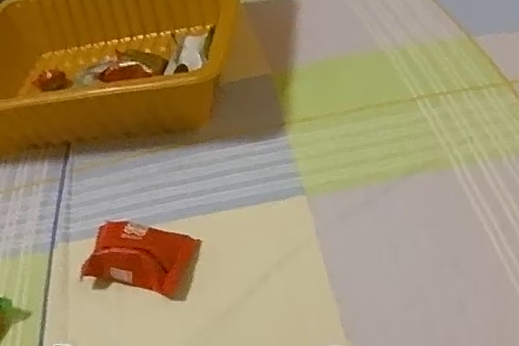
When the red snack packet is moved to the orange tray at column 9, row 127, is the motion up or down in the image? Up
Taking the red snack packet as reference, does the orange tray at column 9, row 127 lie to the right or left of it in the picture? Left
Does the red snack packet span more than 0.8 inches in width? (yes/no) Yes
